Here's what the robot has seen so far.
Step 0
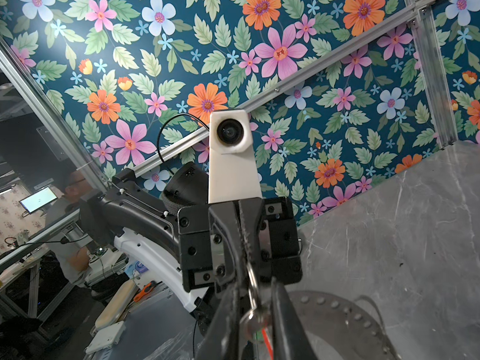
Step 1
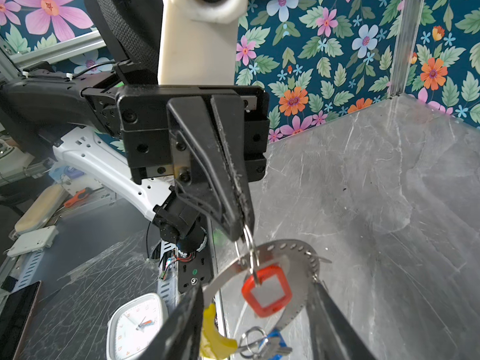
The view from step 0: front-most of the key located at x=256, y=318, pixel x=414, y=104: the key located at x=256, y=318
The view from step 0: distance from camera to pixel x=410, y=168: 638 mm
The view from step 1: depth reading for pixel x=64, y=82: 265 mm
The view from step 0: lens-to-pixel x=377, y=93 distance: 646 mm
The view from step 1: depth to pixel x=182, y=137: 123 mm
